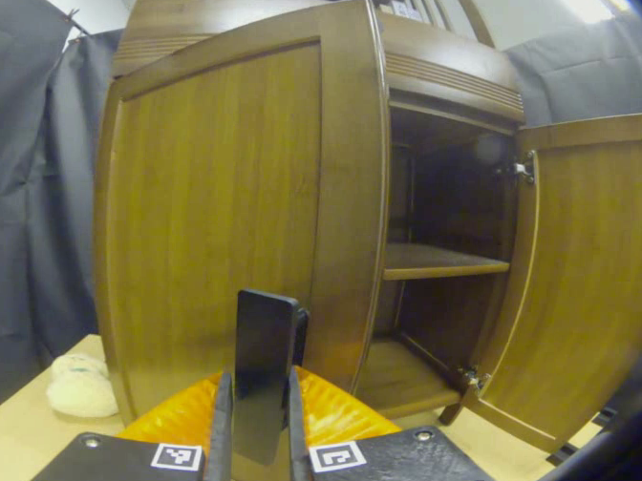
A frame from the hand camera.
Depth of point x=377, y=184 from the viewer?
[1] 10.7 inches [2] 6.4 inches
[2]
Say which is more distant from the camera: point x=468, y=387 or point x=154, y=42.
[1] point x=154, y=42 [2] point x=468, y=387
[2]
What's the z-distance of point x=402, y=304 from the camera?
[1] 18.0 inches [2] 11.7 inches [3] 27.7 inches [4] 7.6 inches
[3]
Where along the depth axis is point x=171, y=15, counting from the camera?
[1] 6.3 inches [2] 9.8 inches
[2]
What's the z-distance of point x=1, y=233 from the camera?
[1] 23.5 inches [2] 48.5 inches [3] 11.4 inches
[1]
